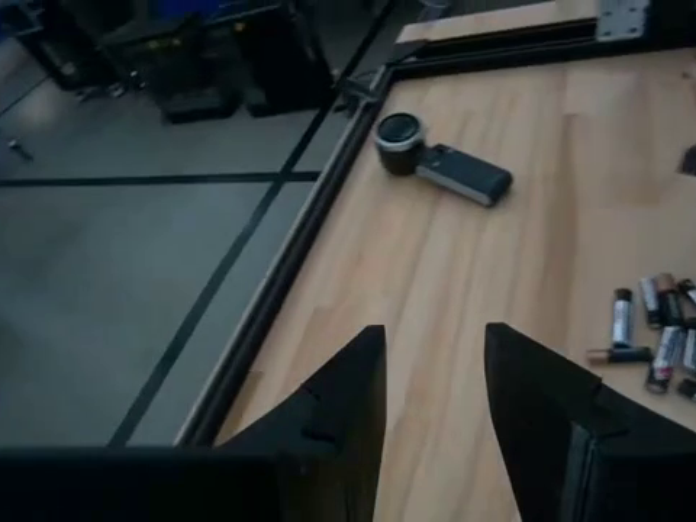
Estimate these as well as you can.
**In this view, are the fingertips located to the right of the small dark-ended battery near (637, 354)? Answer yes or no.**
no

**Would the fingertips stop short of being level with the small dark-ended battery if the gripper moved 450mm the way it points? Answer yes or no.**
no

